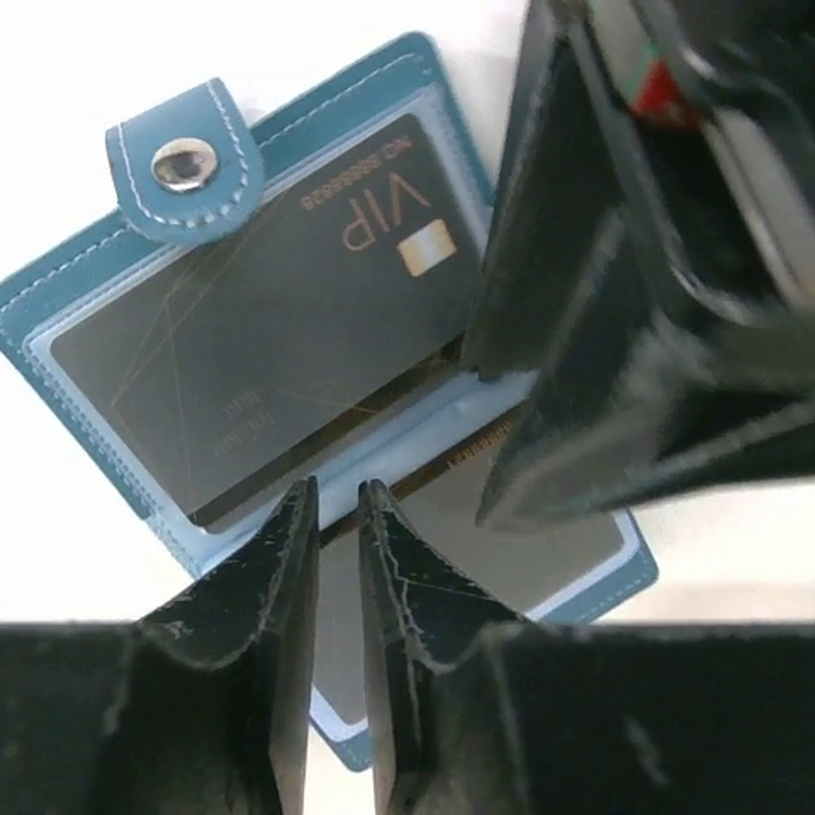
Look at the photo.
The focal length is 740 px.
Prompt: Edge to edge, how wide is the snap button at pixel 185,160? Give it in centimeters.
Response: roughly 1 centimeter

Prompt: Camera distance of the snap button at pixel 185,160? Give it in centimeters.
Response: roughly 12 centimeters

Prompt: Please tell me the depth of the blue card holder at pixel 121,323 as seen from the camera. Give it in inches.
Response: roughly 6 inches

